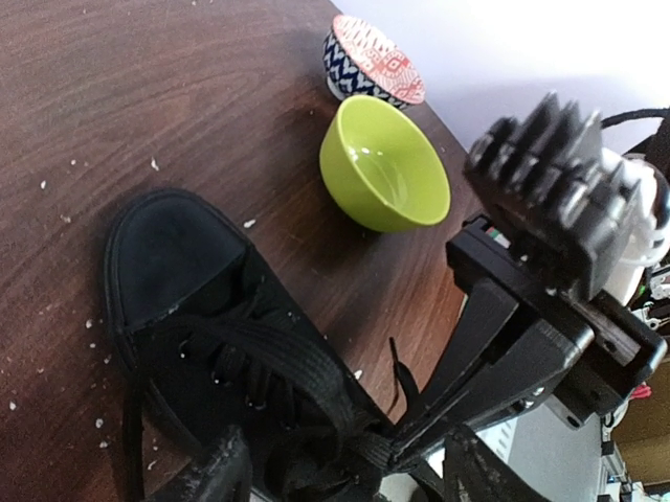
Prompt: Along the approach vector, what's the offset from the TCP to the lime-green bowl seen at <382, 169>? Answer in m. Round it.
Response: approximately 0.24 m

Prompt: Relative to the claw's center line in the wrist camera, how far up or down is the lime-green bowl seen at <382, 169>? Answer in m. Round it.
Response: 0.04 m up

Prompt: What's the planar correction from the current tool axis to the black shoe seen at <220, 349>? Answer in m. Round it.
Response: 0.05 m to the left and 0.00 m up

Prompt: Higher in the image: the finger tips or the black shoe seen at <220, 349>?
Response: the black shoe seen at <220, 349>

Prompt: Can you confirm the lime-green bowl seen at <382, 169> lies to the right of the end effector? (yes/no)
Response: yes

